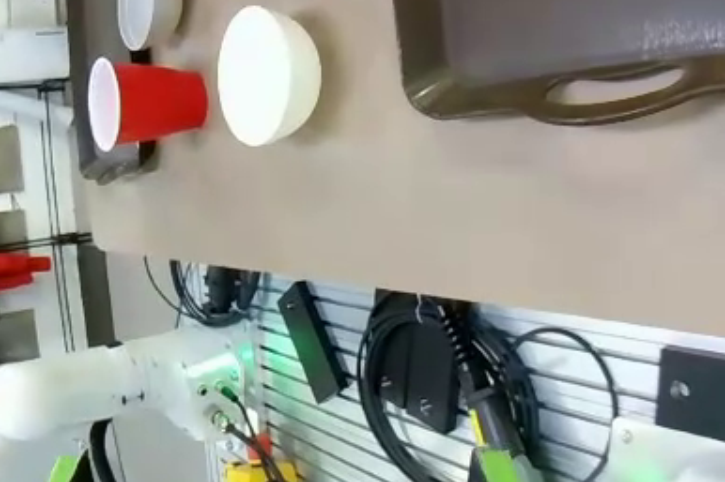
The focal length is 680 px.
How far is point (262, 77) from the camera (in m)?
0.53
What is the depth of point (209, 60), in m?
0.69
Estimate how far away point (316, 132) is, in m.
0.56
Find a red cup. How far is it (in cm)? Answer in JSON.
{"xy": [141, 102], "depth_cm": 67.1}
